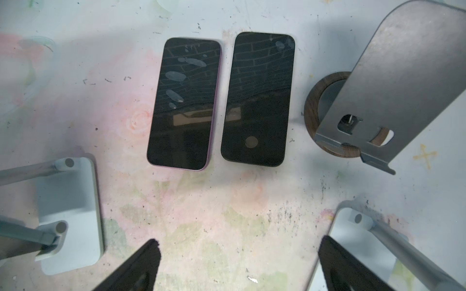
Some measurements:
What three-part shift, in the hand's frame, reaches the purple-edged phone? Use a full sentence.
The TCP reaches the purple-edged phone after a tool-frame translation of 60 mm left, 45 mm up and 132 mm forward.

